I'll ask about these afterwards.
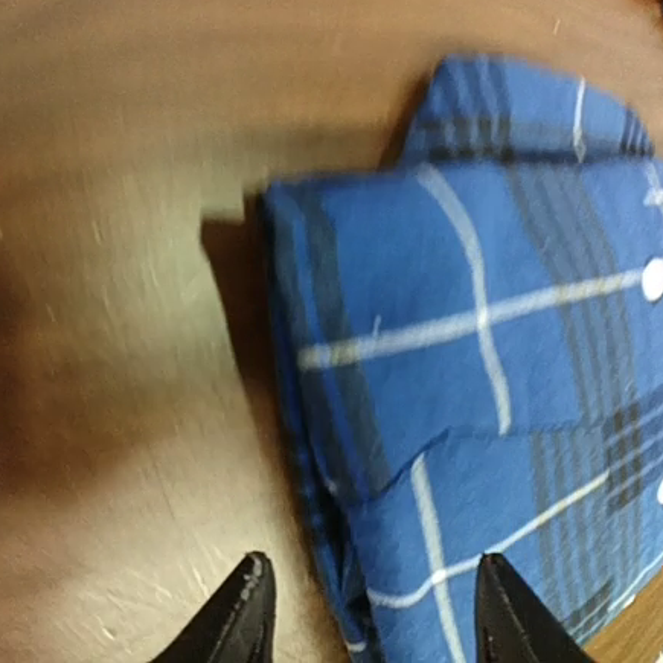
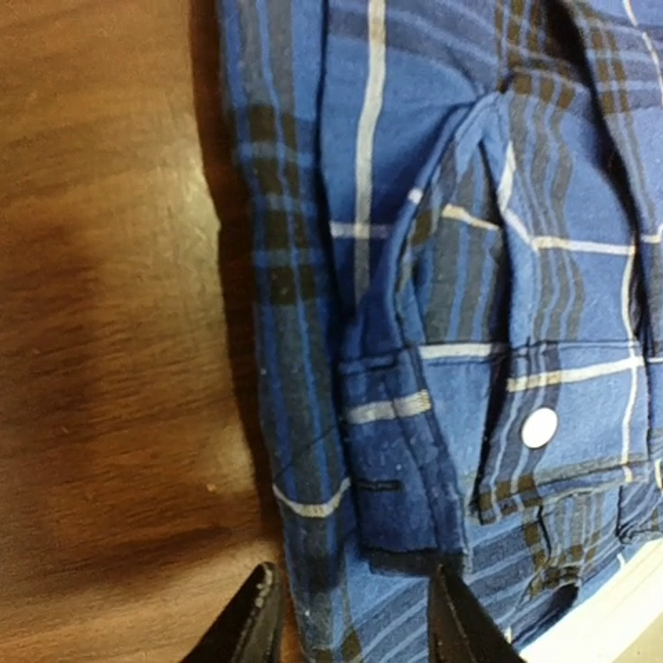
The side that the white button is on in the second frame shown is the right.
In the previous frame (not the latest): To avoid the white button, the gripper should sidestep left.
